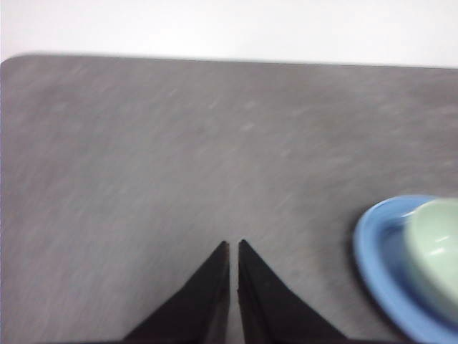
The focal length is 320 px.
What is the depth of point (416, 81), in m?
0.715
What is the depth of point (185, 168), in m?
0.416
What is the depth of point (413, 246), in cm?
29.2
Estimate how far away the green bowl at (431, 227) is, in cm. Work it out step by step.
Real size ~ 10.1 cm
Edge pixels: (431, 201), (431, 306)
Apparent size = 306 - 201 = 105 px
Distance from the camera = focal length * real size / apparent size = 320 * 10.1 / 105 = 30.8 cm
